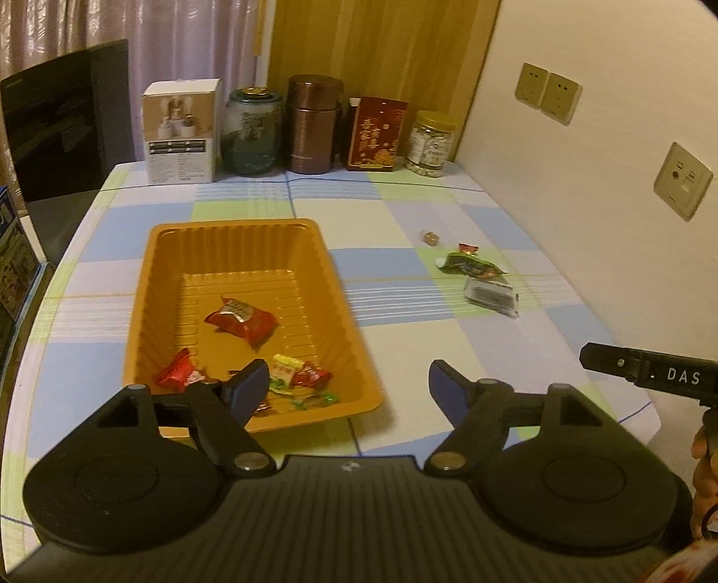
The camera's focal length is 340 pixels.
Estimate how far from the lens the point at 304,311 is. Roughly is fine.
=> Close to 40 centimeters.
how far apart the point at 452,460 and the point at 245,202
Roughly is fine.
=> About 56 centimeters.
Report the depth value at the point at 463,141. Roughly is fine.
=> About 80 centimeters from the camera.
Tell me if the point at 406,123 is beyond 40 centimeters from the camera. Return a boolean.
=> True
